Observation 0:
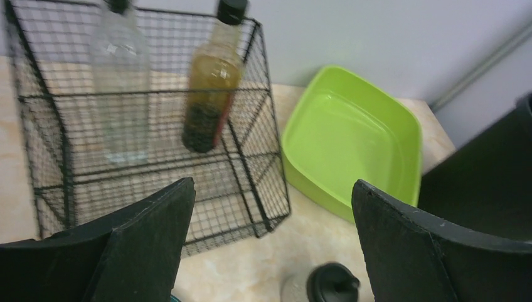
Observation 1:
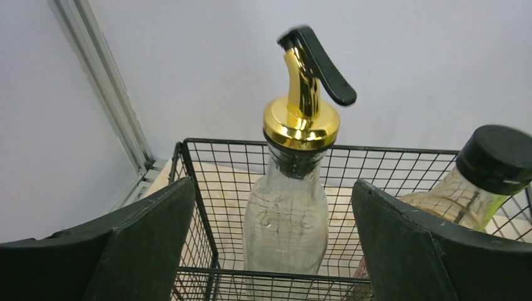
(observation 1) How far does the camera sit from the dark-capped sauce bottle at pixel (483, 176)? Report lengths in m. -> 0.131 m
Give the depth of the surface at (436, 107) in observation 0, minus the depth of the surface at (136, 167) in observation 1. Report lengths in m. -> 0.359 m
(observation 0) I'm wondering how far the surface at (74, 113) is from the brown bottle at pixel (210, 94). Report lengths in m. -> 0.262 m
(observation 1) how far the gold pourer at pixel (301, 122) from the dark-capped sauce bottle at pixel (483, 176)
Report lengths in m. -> 0.095 m
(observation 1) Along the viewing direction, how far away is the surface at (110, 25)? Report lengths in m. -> 0.365 m
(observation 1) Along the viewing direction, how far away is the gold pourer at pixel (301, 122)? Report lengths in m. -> 0.116 m
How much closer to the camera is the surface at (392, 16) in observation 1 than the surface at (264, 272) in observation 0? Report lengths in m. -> 0.130 m
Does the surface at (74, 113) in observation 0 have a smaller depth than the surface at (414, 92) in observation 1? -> no
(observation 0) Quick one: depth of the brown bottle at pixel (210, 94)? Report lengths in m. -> 0.336 m
